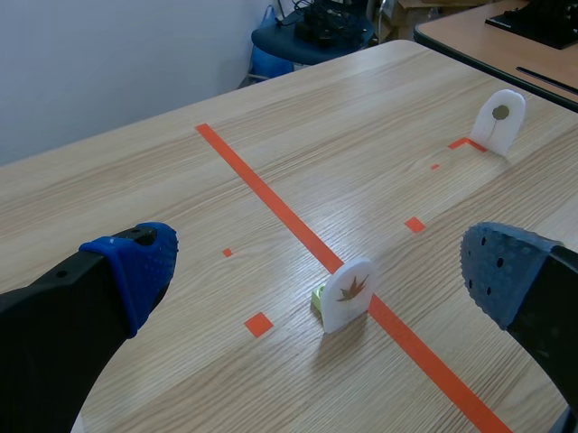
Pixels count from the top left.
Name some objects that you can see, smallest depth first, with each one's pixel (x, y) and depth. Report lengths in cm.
- orange tape: [481, 416], 28.1 cm
- white rounded plastic stand: [347, 294], 29.5 cm
- orange tape: [259, 324], 32.9 cm
- orange tape: [414, 224], 41.7 cm
- white rounded plastic stand: [497, 125], 49.3 cm
- black metal base: [553, 34], 82.7 cm
- blue chair: [278, 41], 154.4 cm
- blue plastic bag: [264, 64], 198.2 cm

